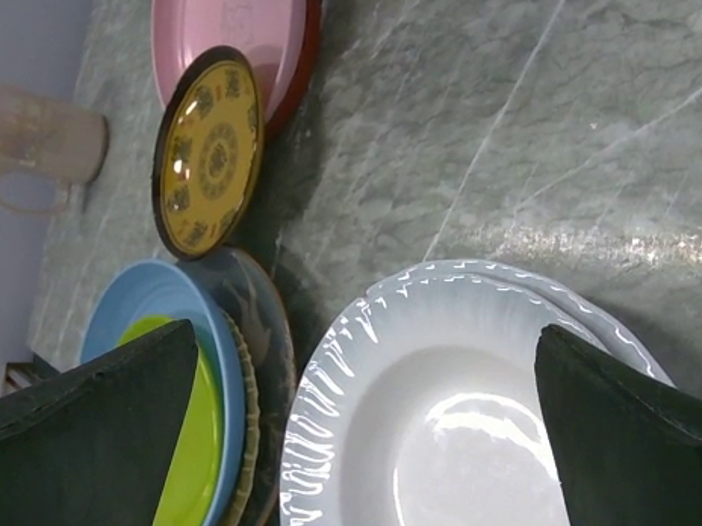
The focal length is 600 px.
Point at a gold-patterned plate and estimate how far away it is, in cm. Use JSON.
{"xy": [208, 160], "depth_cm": 43.4}
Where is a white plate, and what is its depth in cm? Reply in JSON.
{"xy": [422, 508], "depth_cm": 27.2}
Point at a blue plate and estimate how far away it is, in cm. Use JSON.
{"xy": [153, 287], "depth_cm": 41.9}
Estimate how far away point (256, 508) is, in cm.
34.3
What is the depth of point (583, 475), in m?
0.11
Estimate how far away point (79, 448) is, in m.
0.09
